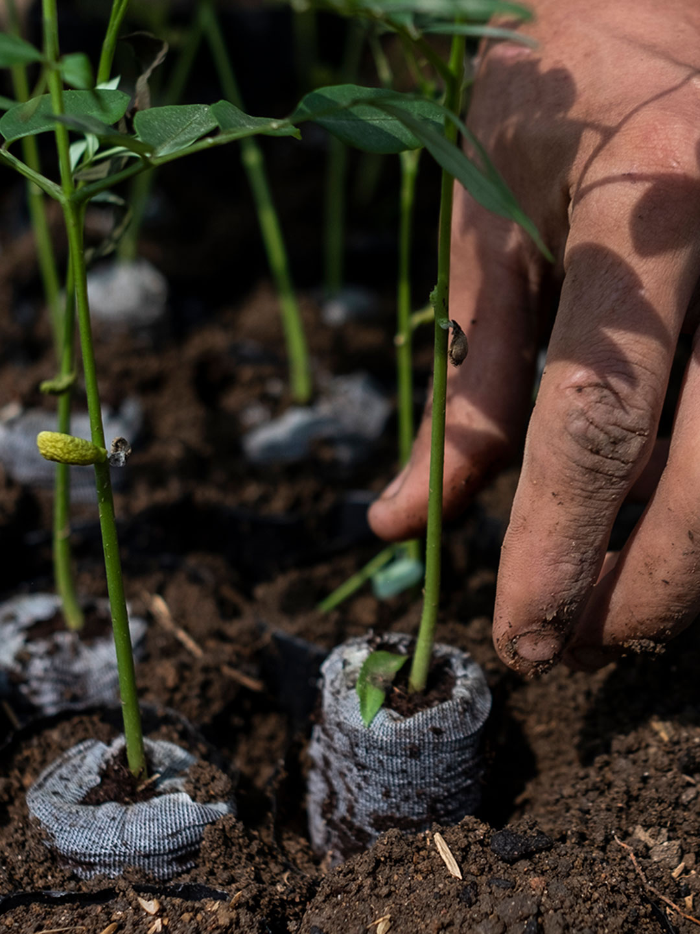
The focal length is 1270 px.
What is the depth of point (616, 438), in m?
0.259
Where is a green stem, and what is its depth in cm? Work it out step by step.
Pixel: (437, 400)
Edges: (423, 689), (455, 35)
Span in pixels = sqrt((455 - 423)^2 + (689 - 35)^2) = 655 px
Physical span: about 13.7 cm
Distance from the camera = focal length * physical span / span in pixels = 1270 * 13.7 / 655 = 26.6 cm
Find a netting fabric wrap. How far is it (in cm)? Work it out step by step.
Pixel: (393, 755)
Edges: (313, 844), (477, 666)
Span in pixels = sqrt((477 - 313)^2 + (844 - 666)^2) = 242 px
Physical span: about 5.5 cm
Distance from the camera = focal length * physical span / span in pixels = 1270 * 5.5 / 242 = 28.9 cm
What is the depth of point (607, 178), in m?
0.271
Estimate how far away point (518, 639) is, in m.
0.282
